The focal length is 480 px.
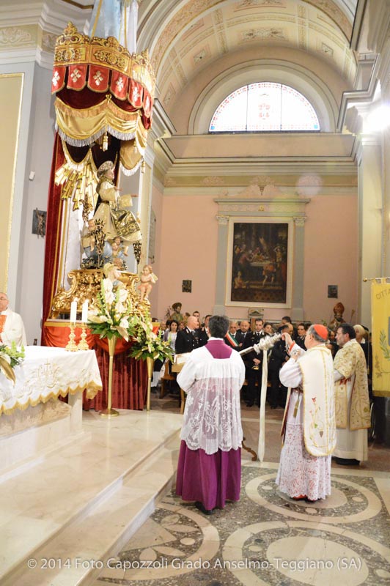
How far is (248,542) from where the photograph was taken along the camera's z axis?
10.7 feet

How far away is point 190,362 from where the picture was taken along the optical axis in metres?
3.77

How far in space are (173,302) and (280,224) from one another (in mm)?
3775

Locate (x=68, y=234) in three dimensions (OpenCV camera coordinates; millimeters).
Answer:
(-1970, -908, 7457)

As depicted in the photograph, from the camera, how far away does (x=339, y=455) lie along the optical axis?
208 inches

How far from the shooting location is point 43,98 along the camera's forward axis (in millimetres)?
7668

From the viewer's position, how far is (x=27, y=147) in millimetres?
7438

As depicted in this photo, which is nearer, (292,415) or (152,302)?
(292,415)

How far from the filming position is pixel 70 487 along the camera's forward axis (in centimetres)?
349

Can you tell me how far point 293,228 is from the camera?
44.2ft

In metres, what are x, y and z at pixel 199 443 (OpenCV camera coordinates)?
(0.04, 1.15, 3.67)

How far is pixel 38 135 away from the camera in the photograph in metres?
7.63

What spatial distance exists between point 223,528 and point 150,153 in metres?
9.86

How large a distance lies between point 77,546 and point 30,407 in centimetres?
148

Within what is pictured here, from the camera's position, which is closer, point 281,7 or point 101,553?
point 101,553

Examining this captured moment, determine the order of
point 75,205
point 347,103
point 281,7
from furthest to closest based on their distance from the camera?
1. point 281,7
2. point 347,103
3. point 75,205

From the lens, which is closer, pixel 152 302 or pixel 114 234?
pixel 114 234

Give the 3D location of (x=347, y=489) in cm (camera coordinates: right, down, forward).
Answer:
(142, 183, 446)

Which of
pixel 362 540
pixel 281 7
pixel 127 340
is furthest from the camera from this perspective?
pixel 281 7

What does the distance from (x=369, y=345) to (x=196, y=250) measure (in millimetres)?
7591

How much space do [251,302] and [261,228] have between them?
2113 millimetres

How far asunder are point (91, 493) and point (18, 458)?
2.72 ft

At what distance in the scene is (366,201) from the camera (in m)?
10.5
